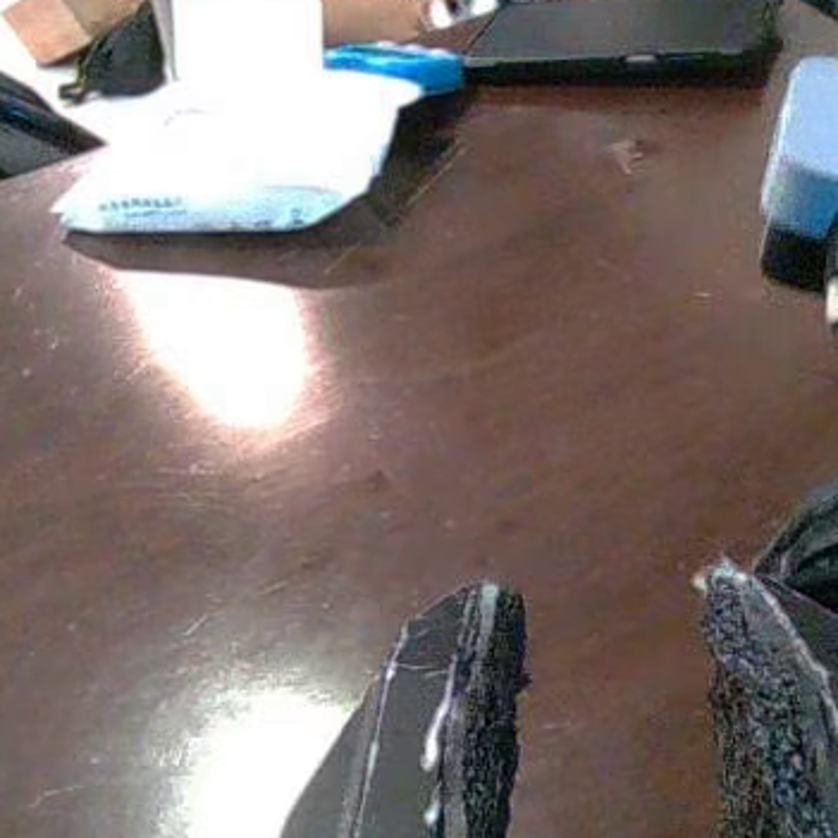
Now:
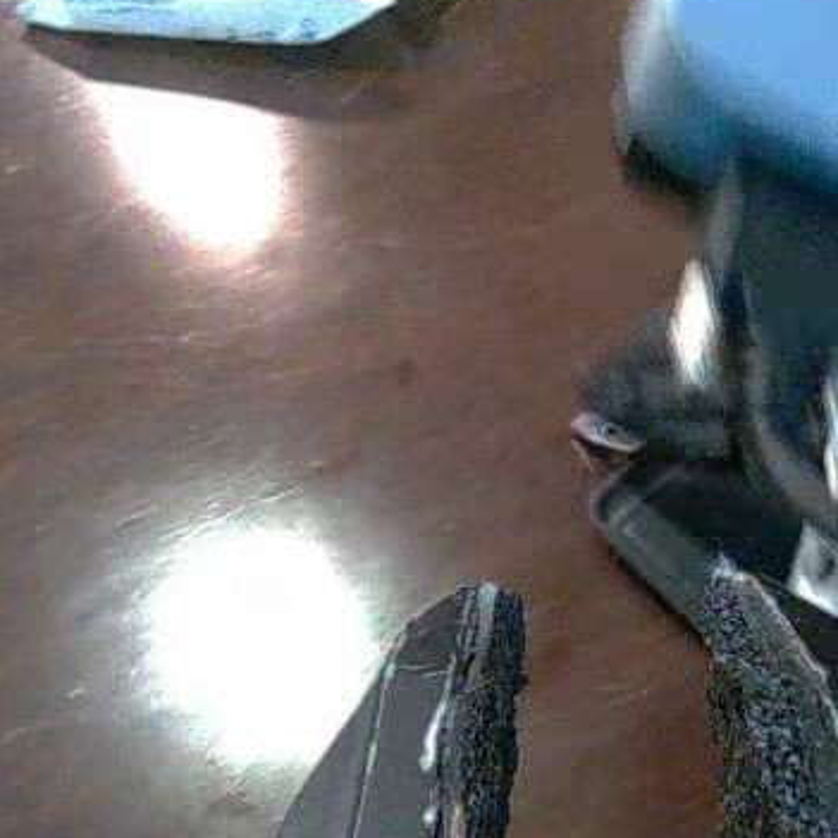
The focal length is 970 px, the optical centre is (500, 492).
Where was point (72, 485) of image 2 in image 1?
[97, 592]
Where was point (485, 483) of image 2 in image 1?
[442, 566]
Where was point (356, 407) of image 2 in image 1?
[335, 513]
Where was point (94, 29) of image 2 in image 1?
[122, 230]
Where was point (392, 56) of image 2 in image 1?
[368, 233]
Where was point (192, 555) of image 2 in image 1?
[196, 642]
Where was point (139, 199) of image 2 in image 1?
[156, 361]
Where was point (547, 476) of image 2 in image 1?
[494, 557]
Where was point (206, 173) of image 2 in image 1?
[213, 336]
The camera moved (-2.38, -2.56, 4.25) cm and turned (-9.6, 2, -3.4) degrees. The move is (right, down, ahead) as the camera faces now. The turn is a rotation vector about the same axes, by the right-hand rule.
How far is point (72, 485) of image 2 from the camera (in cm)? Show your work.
Same point in image 1: (97, 592)
Lens distortion: small
Corrected for the turn = (97, 592) rotated by (9.6, -2, 3.4) degrees = (57, 404)
Parallax in y = 404 - 485 = -81 px
Pixels from centre = 404 - 492 = -88 px
Depth = (focal length * move down - pixels from centre * move ahead) / parallax = (970 * (-2.56) - (-88) * 4.25) / (-81) = (-2483.2 - (-374)) / (-81) = -2109.2 / (-81) = 26.0 cm
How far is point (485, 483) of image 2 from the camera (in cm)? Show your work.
Same point in image 1: (442, 566)
Lens distortion: small
Corrected for the turn = (442, 566) rotated by (9.6, -2, 3.4) degrees = (408, 399)
Parallax in y = 399 - 483 = -84 px
Pixels from centre = 399 - 492 = -93 px
Depth = (focal length * move down - pixels from centre * move ahead) / parallax = (970 * (-2.56) - (-93) * 4.25) / (-84) = (-2483.2 - (-395.25)) / (-84) = -2087.95 / (-84) = 24.9 cm
